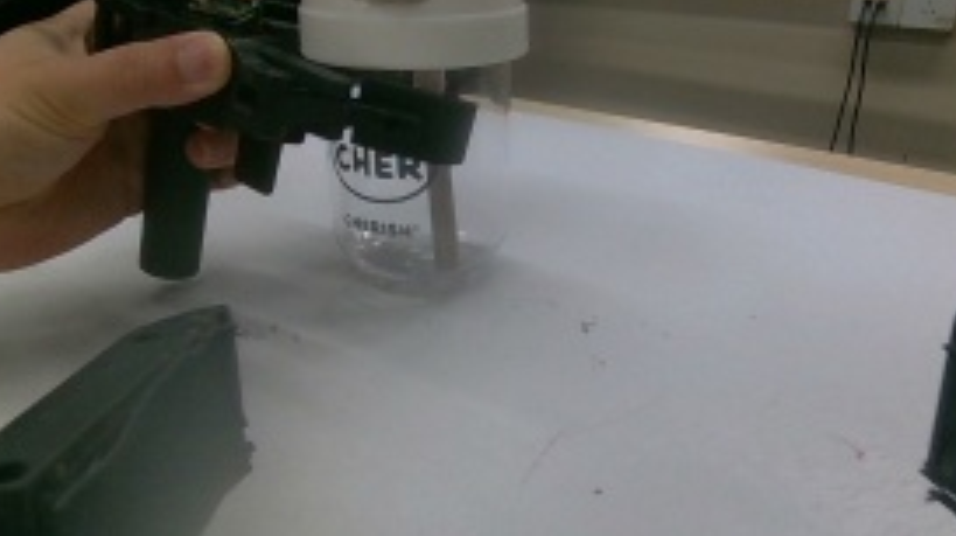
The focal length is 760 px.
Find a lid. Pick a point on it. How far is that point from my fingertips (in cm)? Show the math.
Where the fingertips would meet: at (577, 331), depth ≈ 11.2 cm
Lid: at (397, 15), depth ≈ 24.4 cm
Forward = object depth - fingertip depth = 24.4 - 11.2 = 13.2 cm
Right of the fingertips ≈ -4.7 cm
Down from the fingertips ≈ -9.3 cm
Straight-line distance = √(forward² + right² + down²) = √(13.2² + (-4.7)² + (-9.3)²) = 16.8 cm
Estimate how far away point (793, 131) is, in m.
1.514
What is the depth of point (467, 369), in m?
0.261
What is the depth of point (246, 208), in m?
0.398
